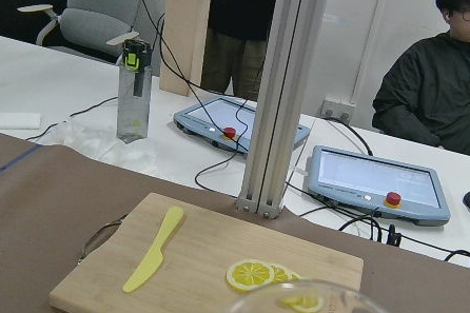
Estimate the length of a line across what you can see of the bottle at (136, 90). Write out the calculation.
Real size ≈ 6.7 cm
Edges: (118, 90), (149, 91)
Apparent size = √((149 − 118)² + (91 − 90)²) = 31 px
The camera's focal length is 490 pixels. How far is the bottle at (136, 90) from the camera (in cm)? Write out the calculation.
Distance = focal length × real size / apparent size = 490 × 6.7 / 31 = 105.9 cm
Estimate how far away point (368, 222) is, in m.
0.942
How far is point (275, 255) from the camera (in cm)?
65.5
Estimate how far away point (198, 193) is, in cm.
77.8
